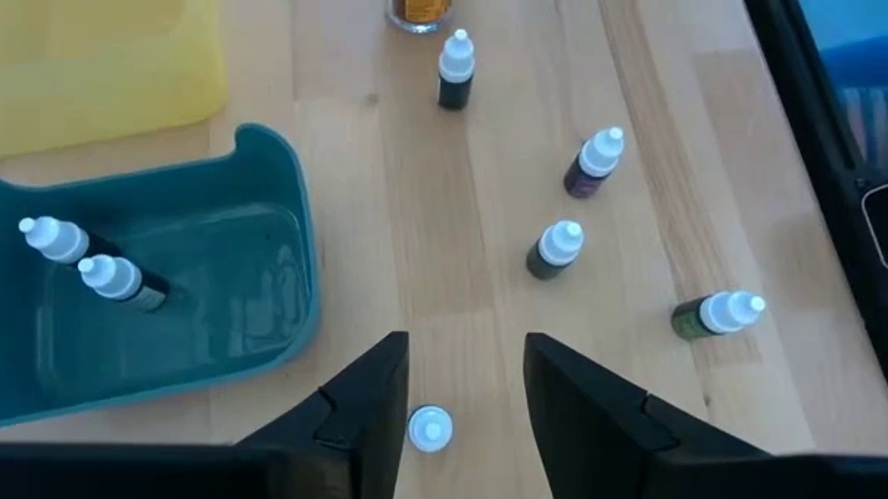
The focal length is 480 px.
the bottle seen at (722, 311) L-R distance from jaws = right 12 cm
the yellow carton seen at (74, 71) L-R distance from jaws = left 16 cm
the teal bin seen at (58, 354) L-R distance from jaws = left 18 cm
sensor-to-bottle seen at (722, 311) distance = 20 cm
